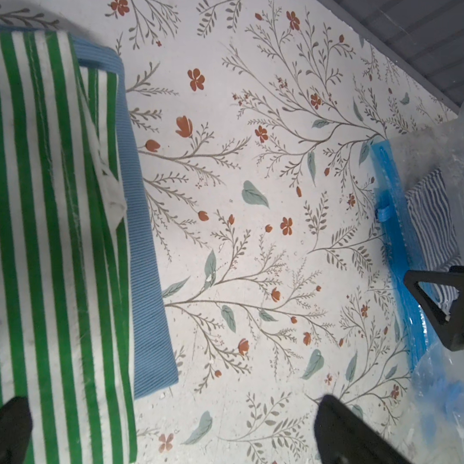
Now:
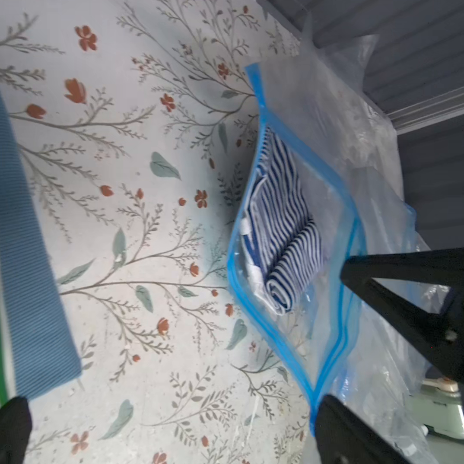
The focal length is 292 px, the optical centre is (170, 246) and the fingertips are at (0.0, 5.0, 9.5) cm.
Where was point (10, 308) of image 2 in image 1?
[134, 317]
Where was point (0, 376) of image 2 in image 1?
[126, 374]
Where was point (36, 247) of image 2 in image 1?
[151, 266]
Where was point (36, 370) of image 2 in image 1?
[146, 372]
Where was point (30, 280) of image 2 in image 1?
[146, 294]
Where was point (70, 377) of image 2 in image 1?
[170, 382]
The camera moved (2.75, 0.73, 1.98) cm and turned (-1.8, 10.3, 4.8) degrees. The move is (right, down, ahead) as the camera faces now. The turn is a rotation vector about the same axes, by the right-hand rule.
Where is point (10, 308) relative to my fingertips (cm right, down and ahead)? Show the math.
Match in image 1: (134, 317)
Lens distortion: small
With the camera's turn undone = (134, 317) rotated by (1.8, -10.3, -4.8) degrees = (85, 315)
Parallax in x = 85 - 10 = 75 px
Pixels from centre = 85 - 170 = -85 px
Depth = (focal length * move right - pixels from centre * move ahead) / parallax = (292 * 2.75 - (-85) * 1.98) / 75 = (803 - (-168.3)) / 75 = 971.3 / 75 = 13.0 cm
Right of the camera = (x - centre x) * depth / focal length = (10 - 170) * 13.0 / 292 = -7.1 cm
Down from the camera = (y - centre y) * depth / focal length = (308 - 246) * 13.0 / 292 = 2.8 cm
From the fingertips = (right, down, depth) - fingertips = (-7.1, 2.8, 13.0) - (0.0, 5.0, 9.5) = (-7.1, -2.2, 3.5) cm
Is that point where the fingertips would close? no
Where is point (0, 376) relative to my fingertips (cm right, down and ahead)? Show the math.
Match in image 1: (126, 374)
Lens distortion: small
With the camera's turn undone = (126, 374) rotated by (1.8, -10.3, -4.8) degrees = (82, 374)
Parallax in x = 82 - 0 = 82 px
Pixels from centre = 82 - 170 = -88 px
Depth = (focal length * move right - pixels from centre * move ahead) / parallax = (292 * 2.75 - (-88) * 1.98) / 82 = (803 - (-174.24)) / 82 = 977.24 / 82 = 11.9 cm
Right of the camera: about -7.0 cm
Down from the camera: about 5.0 cm
From the fingertips = (right, down, depth) - fingertips = (-7.0, 5.0, 11.9) - (0.0, 5.0, 9.5) = (-7.0, 0.0, 2.4) cm
Is that point where the fingertips would close? no
